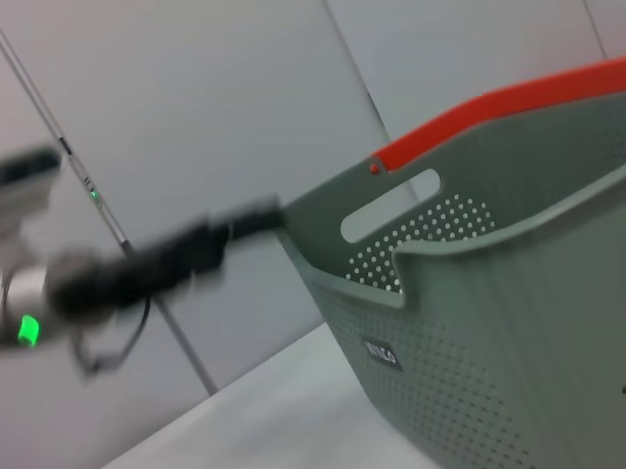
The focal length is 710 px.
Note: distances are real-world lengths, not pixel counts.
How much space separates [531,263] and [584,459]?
11.0 centimetres

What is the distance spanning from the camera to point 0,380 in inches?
32.13

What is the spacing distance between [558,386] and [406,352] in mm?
119

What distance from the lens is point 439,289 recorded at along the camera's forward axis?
349mm

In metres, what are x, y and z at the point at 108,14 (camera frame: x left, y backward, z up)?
(0.230, -0.815, 0.248)

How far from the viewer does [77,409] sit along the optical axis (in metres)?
0.846

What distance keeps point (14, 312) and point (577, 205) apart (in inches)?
15.44

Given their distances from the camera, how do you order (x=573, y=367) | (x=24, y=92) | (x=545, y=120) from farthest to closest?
(x=24, y=92)
(x=545, y=120)
(x=573, y=367)

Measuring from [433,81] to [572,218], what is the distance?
20.70 inches

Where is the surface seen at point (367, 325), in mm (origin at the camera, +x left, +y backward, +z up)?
(-37, -474, -61)

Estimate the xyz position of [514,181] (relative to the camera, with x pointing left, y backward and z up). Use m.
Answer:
(-0.191, -0.668, 0.051)

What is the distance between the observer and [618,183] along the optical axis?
0.304m

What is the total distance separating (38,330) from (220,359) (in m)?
0.394

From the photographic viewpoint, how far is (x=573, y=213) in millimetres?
302

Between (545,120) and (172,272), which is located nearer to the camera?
(172,272)

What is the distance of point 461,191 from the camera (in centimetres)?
68.2

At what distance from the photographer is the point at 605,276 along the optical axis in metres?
0.317

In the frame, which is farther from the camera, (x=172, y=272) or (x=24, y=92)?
(x=24, y=92)

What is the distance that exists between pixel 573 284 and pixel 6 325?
1.284 feet

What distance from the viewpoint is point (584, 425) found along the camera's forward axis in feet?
1.108

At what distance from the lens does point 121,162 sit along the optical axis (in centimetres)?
83.3

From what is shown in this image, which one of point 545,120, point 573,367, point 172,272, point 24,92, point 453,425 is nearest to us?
point 573,367

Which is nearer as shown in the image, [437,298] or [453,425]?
[437,298]
